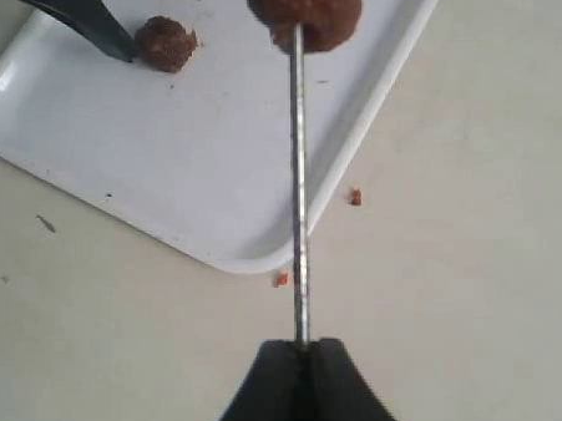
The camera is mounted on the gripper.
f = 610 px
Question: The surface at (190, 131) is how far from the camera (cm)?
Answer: 30.7 cm.

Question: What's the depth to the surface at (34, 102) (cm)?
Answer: 32.9 cm.

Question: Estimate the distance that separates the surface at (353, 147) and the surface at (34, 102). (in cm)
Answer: 17.2 cm.

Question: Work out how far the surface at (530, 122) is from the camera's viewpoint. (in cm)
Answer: 27.9 cm.

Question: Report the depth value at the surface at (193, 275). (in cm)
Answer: 28.3 cm.

